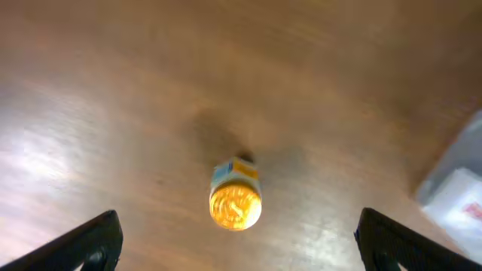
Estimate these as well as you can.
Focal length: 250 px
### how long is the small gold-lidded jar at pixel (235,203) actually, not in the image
About 6.7 cm.

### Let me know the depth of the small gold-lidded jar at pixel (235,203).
About 19.0 cm.

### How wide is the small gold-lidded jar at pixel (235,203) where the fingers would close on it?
About 4.1 cm.

